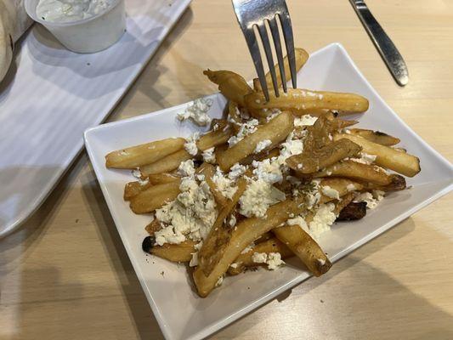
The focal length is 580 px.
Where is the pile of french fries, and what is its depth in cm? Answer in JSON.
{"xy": [299, 178], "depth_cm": 30.6}
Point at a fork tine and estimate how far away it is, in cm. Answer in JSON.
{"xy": [289, 43], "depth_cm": 32.4}
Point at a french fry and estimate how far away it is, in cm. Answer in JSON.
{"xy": [305, 102], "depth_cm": 33.4}
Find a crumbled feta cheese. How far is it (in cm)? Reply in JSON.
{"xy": [187, 213], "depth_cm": 30.8}
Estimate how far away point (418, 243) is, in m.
0.345
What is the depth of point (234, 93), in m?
0.344
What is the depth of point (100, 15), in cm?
39.6
